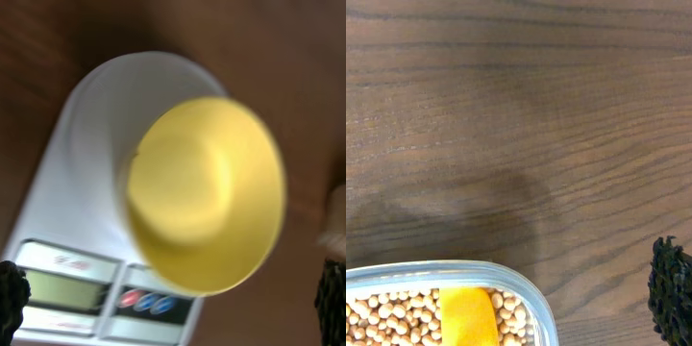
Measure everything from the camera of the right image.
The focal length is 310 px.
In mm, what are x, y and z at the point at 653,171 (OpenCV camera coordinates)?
(104, -1, 257)

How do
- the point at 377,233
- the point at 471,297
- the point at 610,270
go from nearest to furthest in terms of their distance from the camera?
1. the point at 471,297
2. the point at 377,233
3. the point at 610,270

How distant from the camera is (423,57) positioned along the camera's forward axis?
22.6 centimetres

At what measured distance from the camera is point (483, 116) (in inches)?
9.21

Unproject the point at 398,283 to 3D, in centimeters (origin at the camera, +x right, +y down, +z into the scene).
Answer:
(-6.2, 5.7, 15.4)

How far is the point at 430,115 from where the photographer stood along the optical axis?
227 mm

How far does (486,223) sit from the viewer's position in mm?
234

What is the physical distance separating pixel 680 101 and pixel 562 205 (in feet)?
0.41

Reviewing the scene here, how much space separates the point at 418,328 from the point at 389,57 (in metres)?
0.19

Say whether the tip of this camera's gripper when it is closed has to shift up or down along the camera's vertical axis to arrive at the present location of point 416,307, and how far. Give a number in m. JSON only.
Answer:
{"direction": "down", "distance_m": 0.043}

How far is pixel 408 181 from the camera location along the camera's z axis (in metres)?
0.22

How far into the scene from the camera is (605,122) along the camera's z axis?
0.25 m

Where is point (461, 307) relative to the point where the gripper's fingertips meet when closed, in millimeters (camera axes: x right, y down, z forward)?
(-21, 40, 75)

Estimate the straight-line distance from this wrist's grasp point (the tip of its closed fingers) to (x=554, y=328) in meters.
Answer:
0.10

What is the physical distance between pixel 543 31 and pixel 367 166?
16.8 centimetres

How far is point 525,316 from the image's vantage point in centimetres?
18.5

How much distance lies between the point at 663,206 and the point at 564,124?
0.10 meters

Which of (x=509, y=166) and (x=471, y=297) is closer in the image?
(x=471, y=297)

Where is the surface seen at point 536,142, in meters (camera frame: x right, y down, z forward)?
(0.012, -0.023, 0.241)

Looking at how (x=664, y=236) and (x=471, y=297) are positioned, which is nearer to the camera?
(x=471, y=297)

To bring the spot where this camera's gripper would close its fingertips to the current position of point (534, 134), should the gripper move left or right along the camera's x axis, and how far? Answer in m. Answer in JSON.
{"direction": "right", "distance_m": 0.022}

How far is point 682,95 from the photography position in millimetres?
261

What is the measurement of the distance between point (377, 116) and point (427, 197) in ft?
0.23

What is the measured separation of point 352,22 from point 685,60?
0.851 ft

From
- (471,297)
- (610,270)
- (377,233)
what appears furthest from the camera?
(610,270)

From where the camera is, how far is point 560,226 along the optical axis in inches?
9.59

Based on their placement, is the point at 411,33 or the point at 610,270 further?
the point at 610,270
